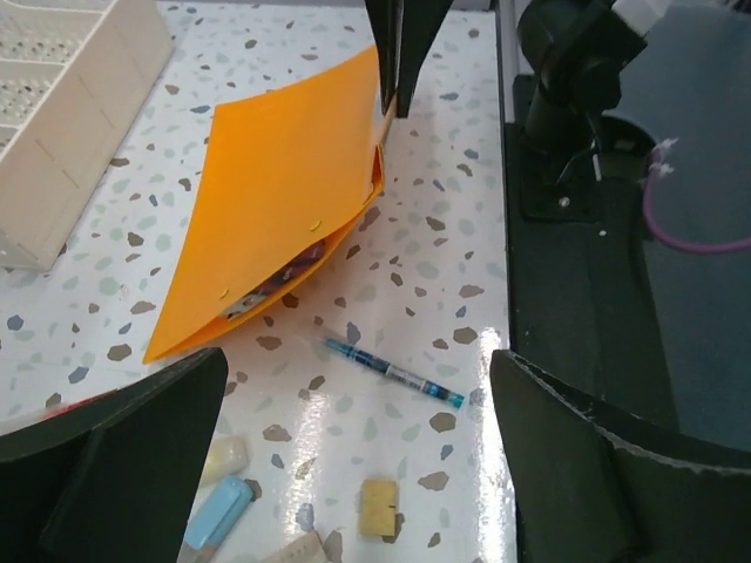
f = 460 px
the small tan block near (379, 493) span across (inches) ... 0.9
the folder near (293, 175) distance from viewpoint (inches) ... 12.4
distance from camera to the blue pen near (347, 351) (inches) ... 13.8
